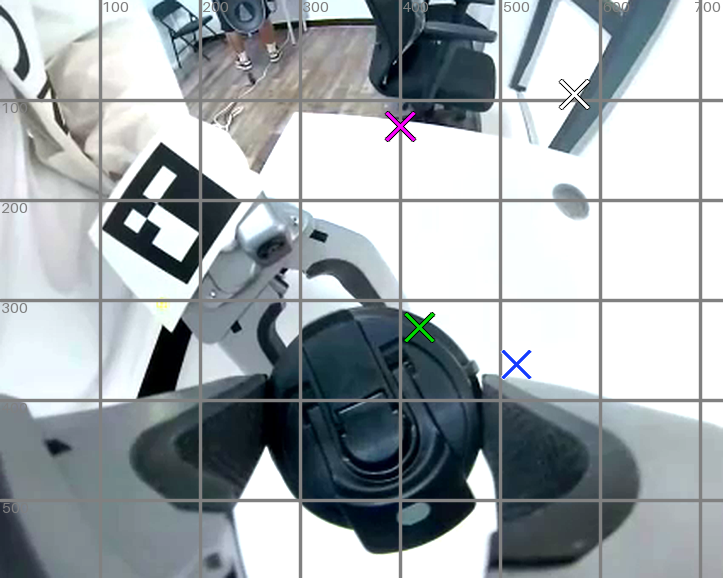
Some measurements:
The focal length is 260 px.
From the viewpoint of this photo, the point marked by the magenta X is 14.6in away.
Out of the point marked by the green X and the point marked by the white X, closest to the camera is the point marked by the green X.
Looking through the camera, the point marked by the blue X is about 10.3in away.
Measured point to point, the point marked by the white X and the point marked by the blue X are 51.7in apart.
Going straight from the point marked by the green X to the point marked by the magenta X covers 16.2in.
